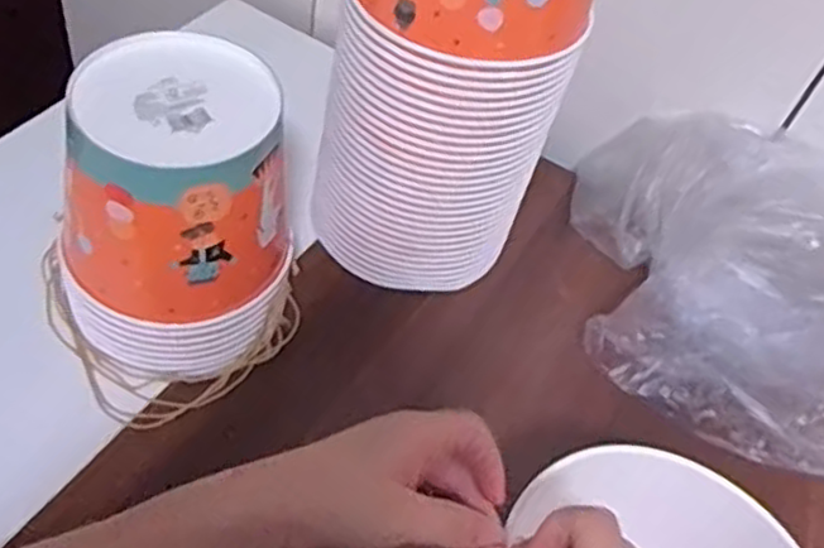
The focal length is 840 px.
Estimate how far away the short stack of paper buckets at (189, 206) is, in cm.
56.6
